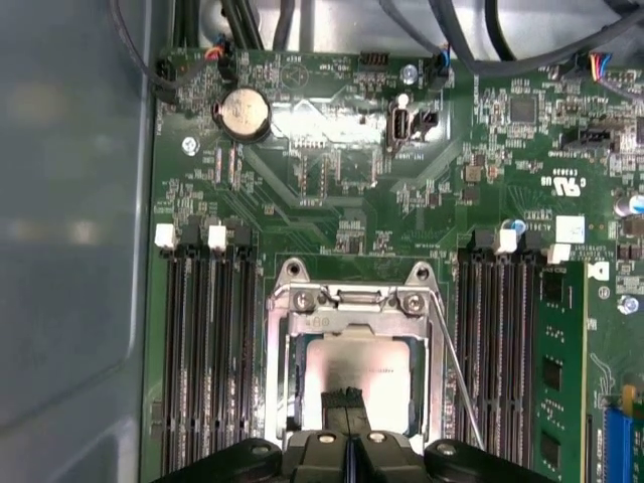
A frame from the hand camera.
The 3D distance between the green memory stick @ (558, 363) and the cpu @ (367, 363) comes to 2.9 inches.
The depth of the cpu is 6.5 inches.
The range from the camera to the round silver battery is 6.6 inches.
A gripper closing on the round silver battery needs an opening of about 0.9 inches.
